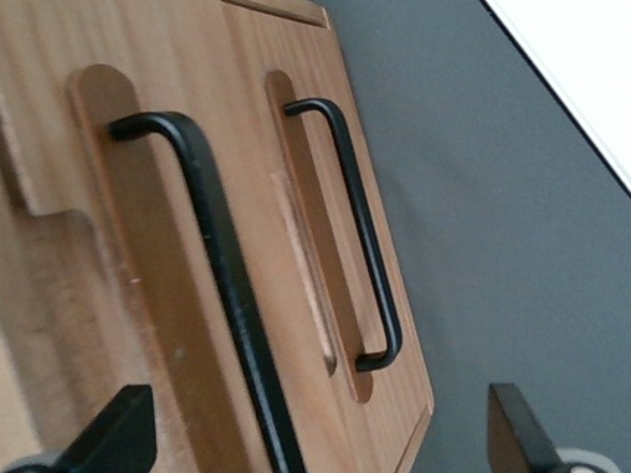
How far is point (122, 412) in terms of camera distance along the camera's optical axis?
0.133 meters

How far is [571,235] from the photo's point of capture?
16.07 inches

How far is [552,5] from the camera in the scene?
0.371 m

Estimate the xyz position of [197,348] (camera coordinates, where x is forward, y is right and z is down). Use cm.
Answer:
(21.9, -4.4, 4.2)

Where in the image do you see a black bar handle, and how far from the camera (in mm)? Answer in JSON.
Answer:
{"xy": [240, 307], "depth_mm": 197}

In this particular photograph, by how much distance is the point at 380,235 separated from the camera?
1.457 feet

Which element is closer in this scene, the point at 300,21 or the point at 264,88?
the point at 264,88

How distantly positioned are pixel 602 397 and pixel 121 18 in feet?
1.373

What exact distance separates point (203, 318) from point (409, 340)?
0.263 meters

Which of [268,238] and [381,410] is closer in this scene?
[268,238]

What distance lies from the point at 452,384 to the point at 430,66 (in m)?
0.262

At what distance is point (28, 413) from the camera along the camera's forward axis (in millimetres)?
162

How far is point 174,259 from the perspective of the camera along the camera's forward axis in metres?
0.216

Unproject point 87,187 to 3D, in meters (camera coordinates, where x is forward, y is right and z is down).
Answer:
(0.191, -0.075, -0.016)

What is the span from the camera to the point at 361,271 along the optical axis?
1.255 feet

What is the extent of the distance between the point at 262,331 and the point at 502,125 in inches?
11.07

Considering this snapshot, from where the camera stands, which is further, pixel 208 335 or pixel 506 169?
pixel 506 169

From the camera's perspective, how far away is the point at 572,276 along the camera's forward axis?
415 mm
